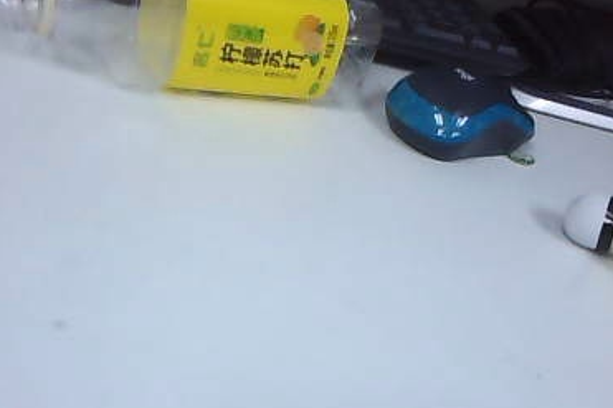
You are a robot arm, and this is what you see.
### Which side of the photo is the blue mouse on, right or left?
right

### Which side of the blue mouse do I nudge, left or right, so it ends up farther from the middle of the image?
left

